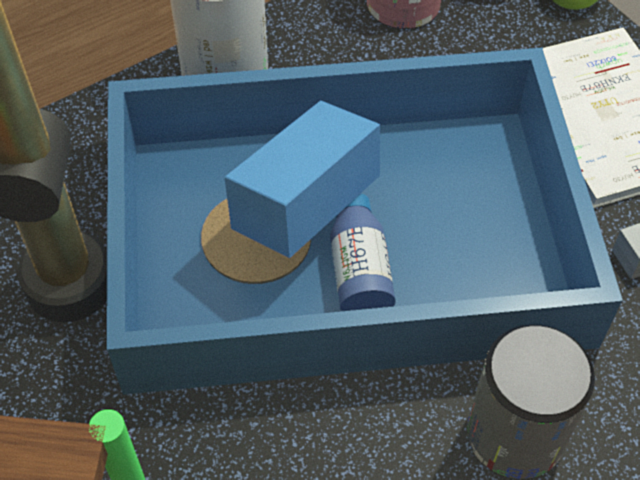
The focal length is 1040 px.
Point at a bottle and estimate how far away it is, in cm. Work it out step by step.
Pixel: (361, 259)
Edge pixels: (333, 257), (386, 248)
Span in the image = √((386 - 333)² + (257 - 248)²) = 54 px
True span ≈ 4.4 cm
Depth = focal length × true span / span in the image = 1040 × 4.4 / 54 = 84.7 cm
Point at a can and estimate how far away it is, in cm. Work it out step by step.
Pixel: (529, 400)
Edge pixels: (480, 378), (576, 425)
Span in the image = √((576 - 480)² + (425 - 378)²) = 107 px
True span ≈ 7.2 cm
Depth = focal length × true span / span in the image = 1040 × 7.2 / 107 = 70.0 cm
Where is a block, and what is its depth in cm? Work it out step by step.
Pixel: (303, 178)
Edge pixels: (240, 233), (364, 119)
Span in the image = √((364 - 240)² + (233 - 119)²) = 168 px
True span ≈ 13.8 cm
Depth = focal length × true span / span in the image = 1040 × 13.8 / 168 = 85.4 cm
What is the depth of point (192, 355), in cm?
76.9
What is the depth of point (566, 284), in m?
0.864
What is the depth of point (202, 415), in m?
0.800
